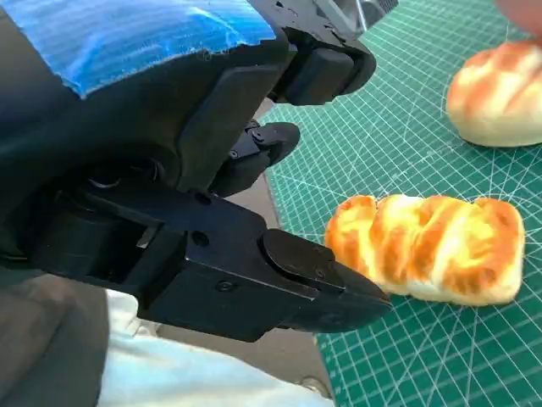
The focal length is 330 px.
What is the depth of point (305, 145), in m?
0.37
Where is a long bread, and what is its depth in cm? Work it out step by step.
Pixel: (427, 246)
Endpoints: (326, 244), (523, 254)
Apparent size = √((523 − 326)² + (254 − 244)²) = 197 px
Real size ≈ 10.3 cm
Distance from the camera = focal length × real size ÷ apparent size = 330 × 10.3 ÷ 197 = 17.3 cm
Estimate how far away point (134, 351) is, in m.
0.30
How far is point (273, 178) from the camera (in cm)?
37.3
